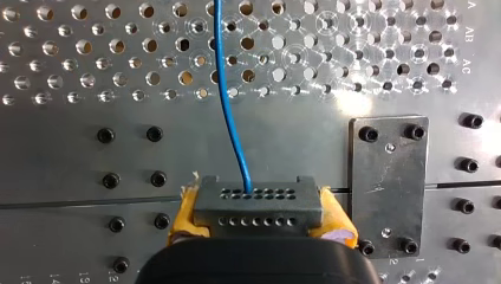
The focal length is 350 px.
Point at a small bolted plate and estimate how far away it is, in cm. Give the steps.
Location: (386, 159)
Endpoints: (389, 117), (389, 257)
Size in pixels = 257 - 117 = 140 px
Real size ~ 10.0 cm
Depth = focal length * real size / size in pixels = 350 * 10.0 / 140 = 25.0 cm
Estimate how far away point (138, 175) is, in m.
0.237
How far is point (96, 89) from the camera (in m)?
0.224
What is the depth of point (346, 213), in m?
0.252
